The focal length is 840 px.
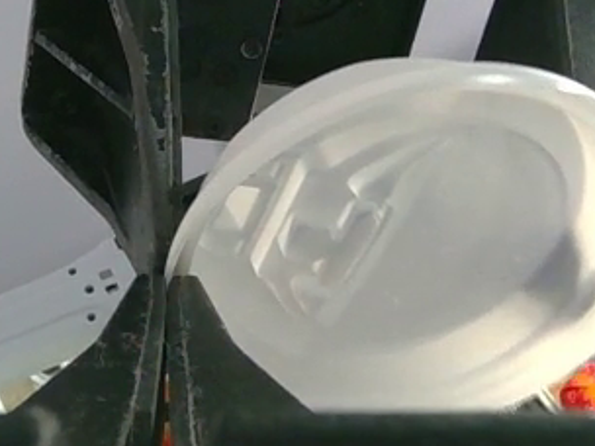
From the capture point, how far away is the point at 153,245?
5.89 inches

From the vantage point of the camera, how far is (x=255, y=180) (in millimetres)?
158

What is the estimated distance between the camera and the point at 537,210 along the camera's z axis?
0.178m

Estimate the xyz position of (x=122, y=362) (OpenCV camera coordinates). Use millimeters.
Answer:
(-21, 17, 99)

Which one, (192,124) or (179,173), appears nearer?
(179,173)

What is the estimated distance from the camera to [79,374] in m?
0.094

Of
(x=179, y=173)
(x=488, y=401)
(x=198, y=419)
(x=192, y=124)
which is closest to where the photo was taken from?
(x=198, y=419)

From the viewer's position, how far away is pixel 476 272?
0.185 m

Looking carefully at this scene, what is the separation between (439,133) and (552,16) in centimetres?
5.9

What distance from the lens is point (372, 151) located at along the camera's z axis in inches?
6.42

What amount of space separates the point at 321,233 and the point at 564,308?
0.053 m

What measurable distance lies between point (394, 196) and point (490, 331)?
39 mm

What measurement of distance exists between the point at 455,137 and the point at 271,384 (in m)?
0.085

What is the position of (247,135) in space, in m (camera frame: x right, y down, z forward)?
(-0.009, -0.016, 0.152)

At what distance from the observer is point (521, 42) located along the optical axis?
20.7 cm

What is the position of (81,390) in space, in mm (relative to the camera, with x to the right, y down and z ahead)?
(-23, 18, 89)

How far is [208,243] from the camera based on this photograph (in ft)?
0.530

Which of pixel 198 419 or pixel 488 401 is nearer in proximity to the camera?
pixel 198 419

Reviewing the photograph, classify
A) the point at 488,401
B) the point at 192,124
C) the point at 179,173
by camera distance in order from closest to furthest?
the point at 179,173, the point at 488,401, the point at 192,124

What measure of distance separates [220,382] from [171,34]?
0.088 m

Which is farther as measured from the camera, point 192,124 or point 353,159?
point 192,124

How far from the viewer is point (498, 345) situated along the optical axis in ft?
0.618

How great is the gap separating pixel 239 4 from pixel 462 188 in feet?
0.254
